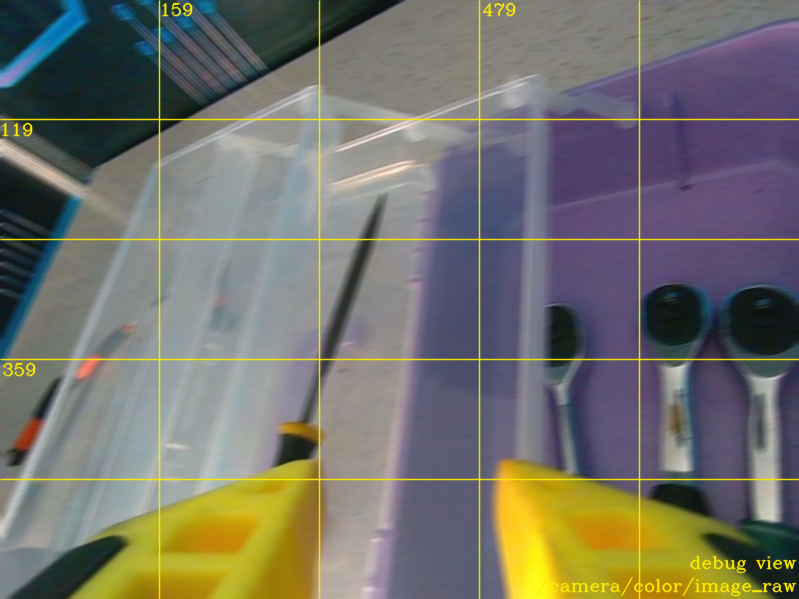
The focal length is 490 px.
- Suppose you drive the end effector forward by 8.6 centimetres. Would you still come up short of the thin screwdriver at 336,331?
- Yes.
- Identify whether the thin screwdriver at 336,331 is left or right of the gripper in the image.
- Left.
